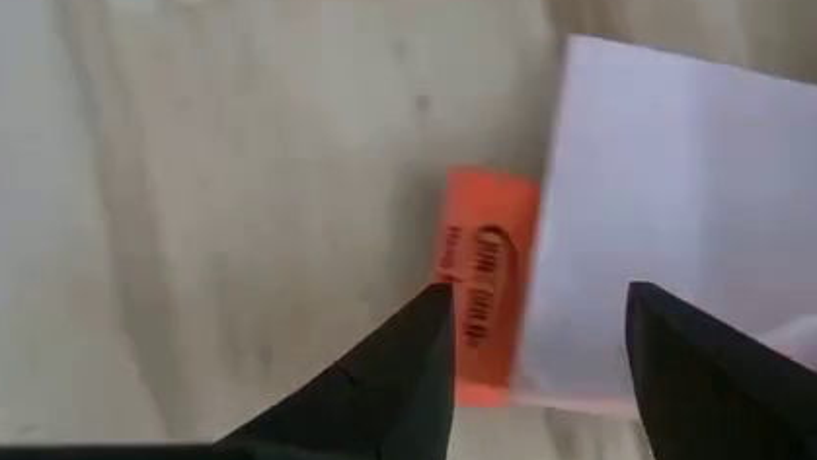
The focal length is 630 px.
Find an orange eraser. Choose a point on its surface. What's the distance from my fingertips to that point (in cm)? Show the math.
Where the fingertips would meet: at (551, 305), depth ≈ 10.9 cm
Orange eraser: at (492, 197), depth ≈ 12.2 cm
Ahead = object depth - fingertip depth = 12.2 - 10.9 = 1.3 cm
Right of the fingertips ≈ -1.0 cm
Down from the fingertips ≈ -1.9 cm
Total distance = √(ahead² + right² + down²) = √(1.3² + (-1.0)² + (-1.9)²) = 2.5 cm
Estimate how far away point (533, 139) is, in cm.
12.4
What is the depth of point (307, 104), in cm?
11.8
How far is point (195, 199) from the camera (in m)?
0.116
